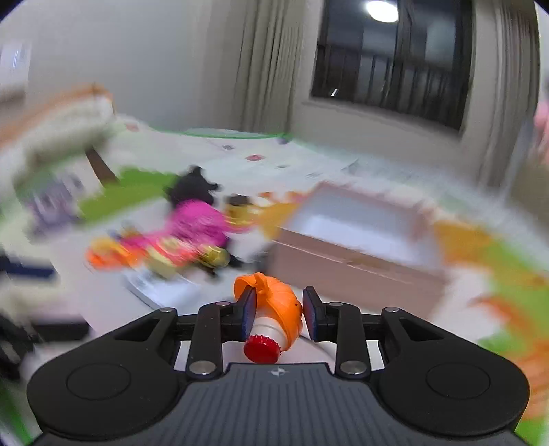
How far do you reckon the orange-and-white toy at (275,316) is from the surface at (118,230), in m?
0.322m

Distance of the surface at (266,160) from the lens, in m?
0.768m

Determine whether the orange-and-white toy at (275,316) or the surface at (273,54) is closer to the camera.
The orange-and-white toy at (275,316)

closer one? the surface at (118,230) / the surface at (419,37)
The surface at (118,230)

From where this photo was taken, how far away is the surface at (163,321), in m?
0.079m

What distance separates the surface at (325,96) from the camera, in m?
1.927m

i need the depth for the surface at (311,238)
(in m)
0.257m

